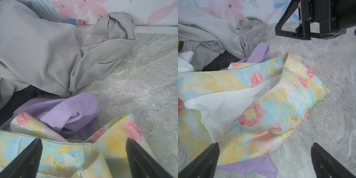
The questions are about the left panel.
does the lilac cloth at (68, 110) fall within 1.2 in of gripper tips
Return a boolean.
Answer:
False
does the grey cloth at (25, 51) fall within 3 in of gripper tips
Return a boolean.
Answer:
False
